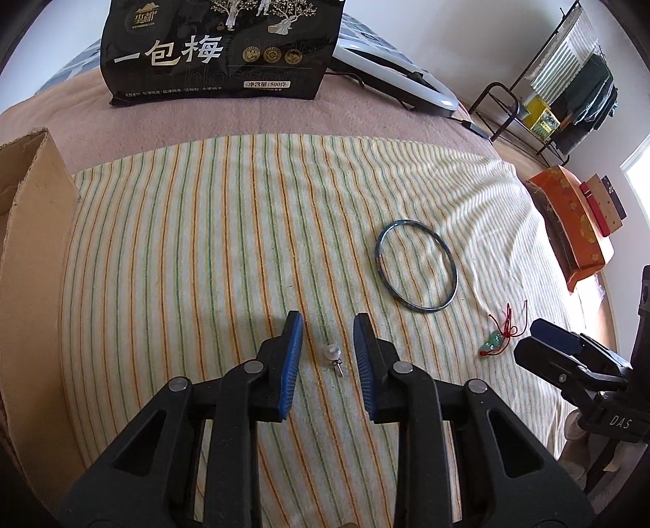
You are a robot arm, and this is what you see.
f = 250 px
1. Depth to point 379,95, please. Use centimeters. Reply in plain English.
Point 379,95 sits about 28 centimeters away.
2. For this photo, is point 450,110 or point 148,126 closer to the camera? Reply in plain English.
Point 148,126 sits closer.
3. What's the straight distance from point 450,110 over to point 148,126, in centimeters? Reply in plain English.
It comes to 39 centimeters.
4. Is point 141,405 farther from the camera than point 158,248, or is it the other way around? Reply in plain English.
Point 158,248 is more distant.
5. Point 379,95 is how far from point 221,269, in centimeters? Reply in plain English.
That's roughly 30 centimeters.
6. Estimate the camera's range to point 221,269. Use centimeters. Reply in plain English.
Maybe 12 centimeters.
7. What depth does the camera see point 292,46 at, in centimeters? Reply in plain English.
17 centimeters.
8. how far between point 141,405 and point 292,46
Use centimeters. Reply in plain English.
They're about 29 centimeters apart.
